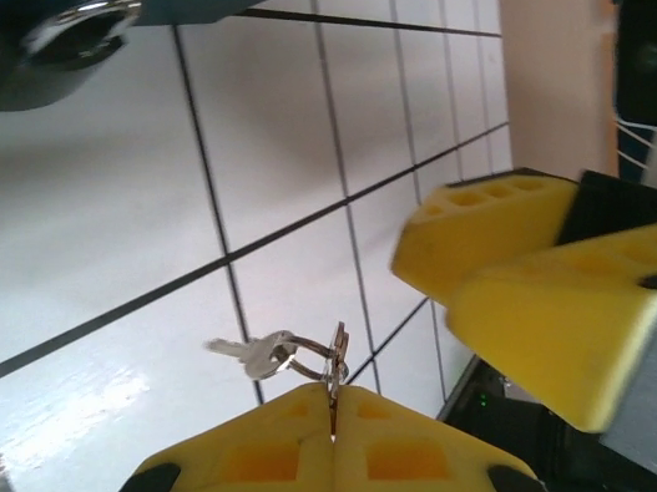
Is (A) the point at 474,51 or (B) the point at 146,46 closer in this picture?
(B) the point at 146,46

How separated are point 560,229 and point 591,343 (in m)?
0.064

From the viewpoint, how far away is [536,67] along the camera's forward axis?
1.982ft

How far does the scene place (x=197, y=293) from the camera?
0.191m

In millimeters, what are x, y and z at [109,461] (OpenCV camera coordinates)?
(-72, 70, 160)

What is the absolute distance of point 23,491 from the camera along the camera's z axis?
5.45 inches

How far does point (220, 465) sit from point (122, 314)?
112 mm

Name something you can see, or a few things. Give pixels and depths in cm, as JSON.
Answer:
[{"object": "silver key", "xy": [335, 355], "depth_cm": 11.0}]

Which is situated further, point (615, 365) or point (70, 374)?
point (70, 374)

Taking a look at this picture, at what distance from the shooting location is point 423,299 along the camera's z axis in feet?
1.231

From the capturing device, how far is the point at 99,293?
6.17 inches

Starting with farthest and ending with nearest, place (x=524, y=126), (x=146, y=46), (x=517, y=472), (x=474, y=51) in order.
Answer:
(x=524, y=126) → (x=474, y=51) → (x=146, y=46) → (x=517, y=472)

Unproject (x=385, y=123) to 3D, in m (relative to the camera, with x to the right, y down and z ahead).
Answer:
(0.038, -0.081, 0.324)

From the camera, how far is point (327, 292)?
0.266 m

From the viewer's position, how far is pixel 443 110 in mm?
412

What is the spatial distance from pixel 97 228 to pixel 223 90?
0.081 metres

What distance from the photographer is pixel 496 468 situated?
0.210 feet

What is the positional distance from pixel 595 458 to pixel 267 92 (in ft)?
1.123
